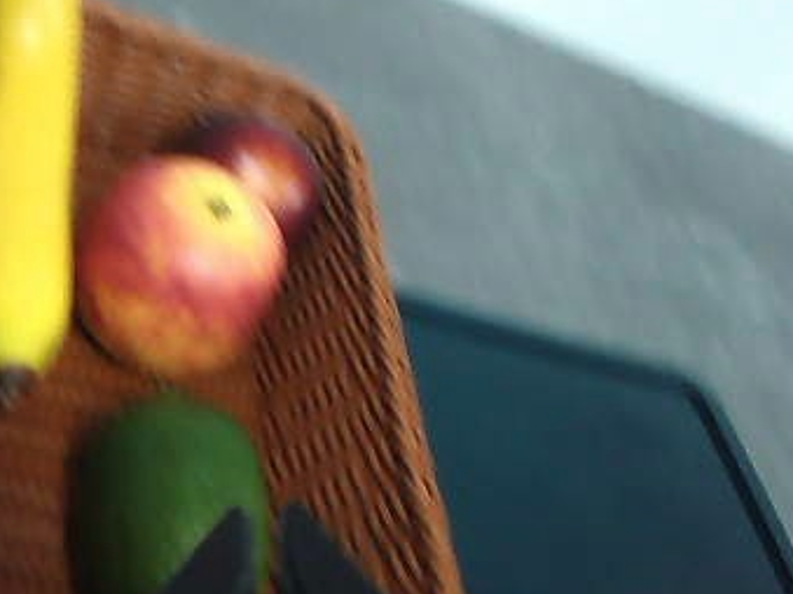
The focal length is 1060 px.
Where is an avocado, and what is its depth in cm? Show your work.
Position in the image: (162, 499)
Edge pixels: (69, 537), (263, 470)
Size in the image = √((263 − 69)² + (537 − 470)²) = 205 px
True size ≈ 6.2 cm
Distance = focal length × true size / size in the image = 1060 × 6.2 / 205 = 32.1 cm
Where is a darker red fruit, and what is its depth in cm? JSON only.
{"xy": [263, 162], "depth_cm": 39.9}
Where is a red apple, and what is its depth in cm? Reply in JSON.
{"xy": [183, 265], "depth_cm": 34.6}
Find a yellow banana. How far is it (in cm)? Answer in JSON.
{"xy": [22, 118], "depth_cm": 36.5}
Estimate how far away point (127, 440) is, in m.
0.311
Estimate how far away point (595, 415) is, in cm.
52.5
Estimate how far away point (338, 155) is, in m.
0.445
